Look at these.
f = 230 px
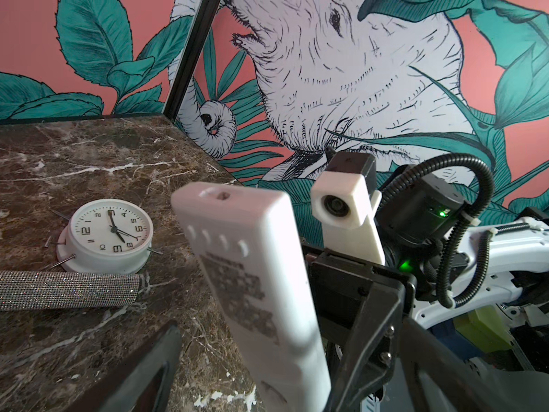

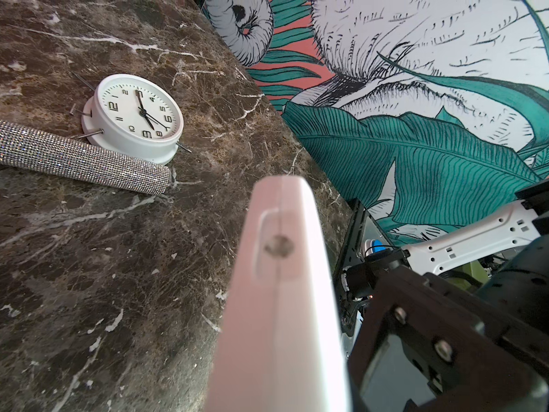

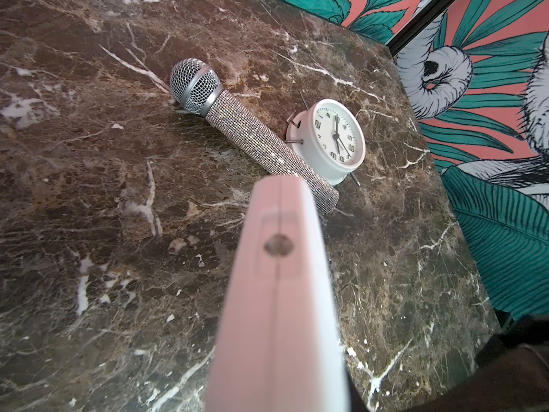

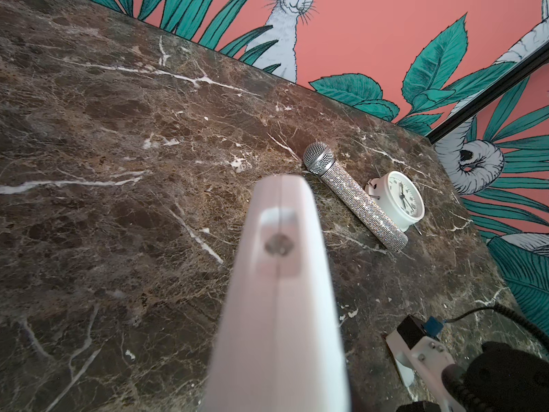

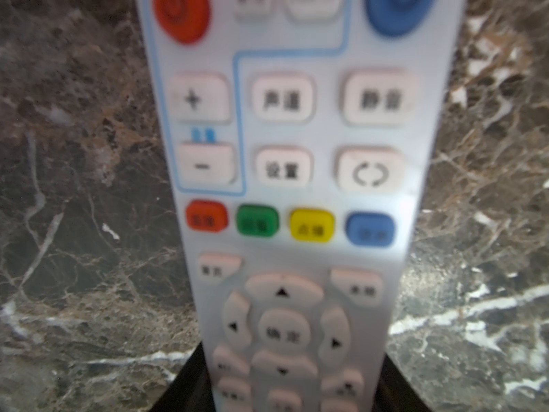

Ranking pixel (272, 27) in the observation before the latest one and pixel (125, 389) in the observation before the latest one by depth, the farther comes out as pixel (272, 27) in the observation before the latest one.
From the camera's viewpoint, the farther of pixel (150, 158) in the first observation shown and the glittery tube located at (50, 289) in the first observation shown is pixel (150, 158) in the first observation shown.
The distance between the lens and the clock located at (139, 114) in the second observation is 12.4 inches.
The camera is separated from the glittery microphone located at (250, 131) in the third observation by 10.2 inches.
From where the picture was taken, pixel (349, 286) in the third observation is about 12.5 inches away.
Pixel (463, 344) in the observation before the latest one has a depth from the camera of 15.7 inches.
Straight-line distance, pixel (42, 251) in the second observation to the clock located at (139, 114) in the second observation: 7.1 inches.
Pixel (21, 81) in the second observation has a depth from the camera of 11.2 inches.
